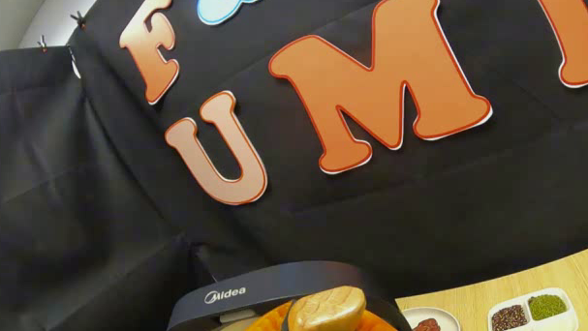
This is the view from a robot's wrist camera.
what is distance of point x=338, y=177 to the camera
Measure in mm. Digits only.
634
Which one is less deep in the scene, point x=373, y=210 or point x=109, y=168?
point x=373, y=210
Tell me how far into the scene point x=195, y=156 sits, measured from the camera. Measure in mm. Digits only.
807
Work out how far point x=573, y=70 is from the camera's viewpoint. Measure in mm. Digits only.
360
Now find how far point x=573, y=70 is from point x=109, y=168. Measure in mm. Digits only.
1241
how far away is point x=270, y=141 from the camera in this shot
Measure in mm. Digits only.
671
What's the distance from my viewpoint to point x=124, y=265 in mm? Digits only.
765
